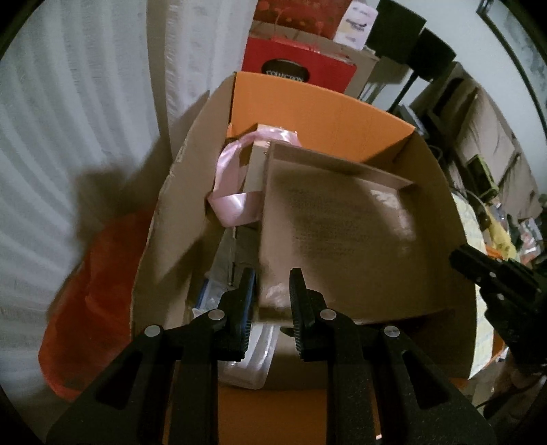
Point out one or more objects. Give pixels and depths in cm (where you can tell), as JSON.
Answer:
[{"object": "big orange-lined carton", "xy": [308, 99], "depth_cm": 20.1}, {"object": "shallow brown cardboard tray", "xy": [341, 222], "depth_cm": 18.2}, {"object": "orange bag", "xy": [92, 291]}]

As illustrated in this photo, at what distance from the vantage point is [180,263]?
0.438 ft

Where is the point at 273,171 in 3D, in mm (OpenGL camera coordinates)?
(2, 46, -193)

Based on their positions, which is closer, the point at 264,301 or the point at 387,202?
the point at 264,301

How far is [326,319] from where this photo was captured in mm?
74

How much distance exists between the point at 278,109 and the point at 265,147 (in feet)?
0.170

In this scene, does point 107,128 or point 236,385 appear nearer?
point 236,385

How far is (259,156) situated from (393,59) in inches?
27.87

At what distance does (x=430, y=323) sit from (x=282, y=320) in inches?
6.40

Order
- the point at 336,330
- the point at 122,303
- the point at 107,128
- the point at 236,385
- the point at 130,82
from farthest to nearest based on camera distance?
the point at 122,303, the point at 107,128, the point at 130,82, the point at 236,385, the point at 336,330

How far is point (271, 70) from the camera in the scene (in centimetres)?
41.4

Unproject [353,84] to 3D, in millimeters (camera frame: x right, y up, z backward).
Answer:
(246, 408, -506)

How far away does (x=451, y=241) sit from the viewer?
0.159 meters

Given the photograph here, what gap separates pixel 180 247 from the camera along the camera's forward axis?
0.432ft

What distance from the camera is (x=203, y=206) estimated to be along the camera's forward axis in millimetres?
177

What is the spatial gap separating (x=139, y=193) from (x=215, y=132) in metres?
0.216

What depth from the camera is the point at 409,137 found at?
0.718 ft

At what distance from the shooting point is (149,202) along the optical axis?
0.337 metres
